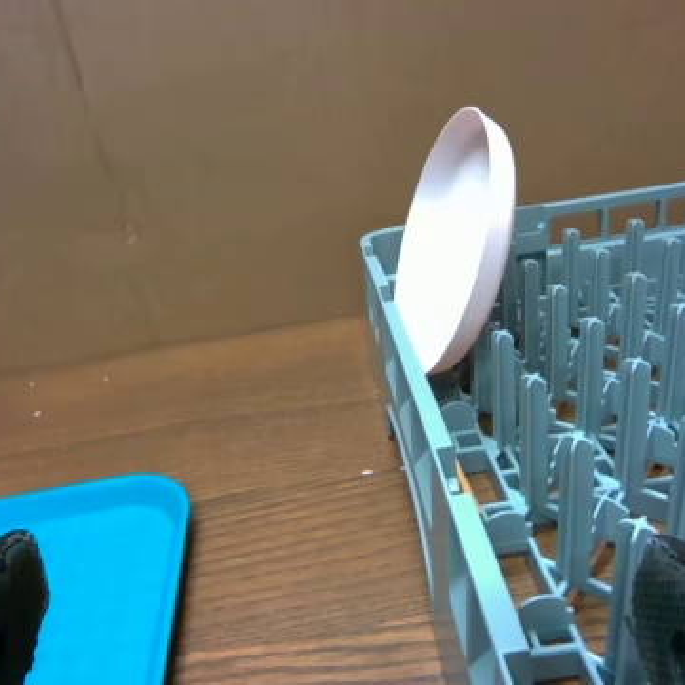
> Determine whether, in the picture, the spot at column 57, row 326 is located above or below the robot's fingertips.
above
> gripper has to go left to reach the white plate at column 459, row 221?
no
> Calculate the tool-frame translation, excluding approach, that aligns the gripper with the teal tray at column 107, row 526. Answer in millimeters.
left by 148 millimeters, down by 201 millimeters
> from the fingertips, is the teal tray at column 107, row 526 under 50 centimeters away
yes
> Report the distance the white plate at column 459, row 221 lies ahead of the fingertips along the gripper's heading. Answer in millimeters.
381 millimeters
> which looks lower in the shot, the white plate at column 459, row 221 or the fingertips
the fingertips
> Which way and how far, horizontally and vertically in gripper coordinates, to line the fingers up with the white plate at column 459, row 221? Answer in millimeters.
right by 88 millimeters, down by 39 millimeters
